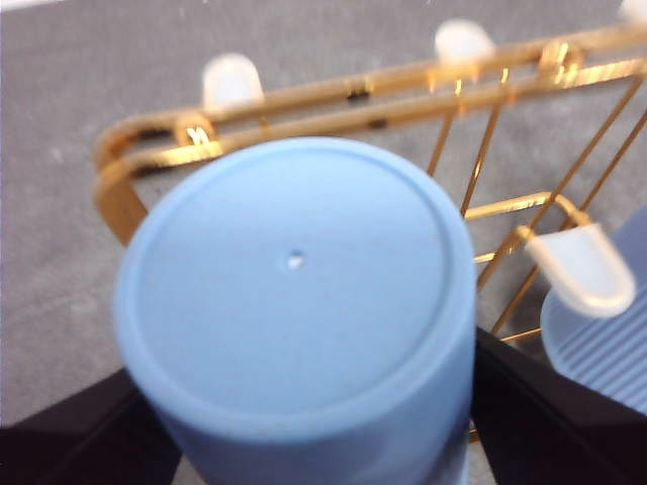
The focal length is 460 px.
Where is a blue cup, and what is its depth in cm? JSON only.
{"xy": [295, 292], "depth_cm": 7.5}
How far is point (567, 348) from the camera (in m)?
0.211
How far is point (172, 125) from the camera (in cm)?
11.1
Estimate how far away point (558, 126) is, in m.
0.352
